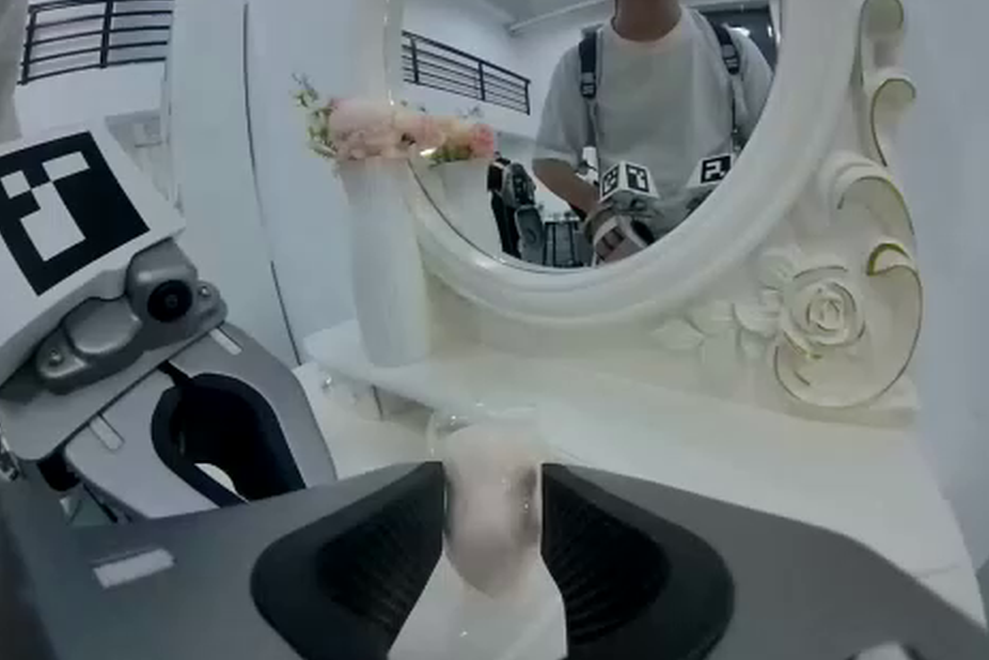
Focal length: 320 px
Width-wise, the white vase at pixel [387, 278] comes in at 8 cm.
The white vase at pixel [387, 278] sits 36 cm from the camera.
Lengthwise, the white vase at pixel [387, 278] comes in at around 23 cm.
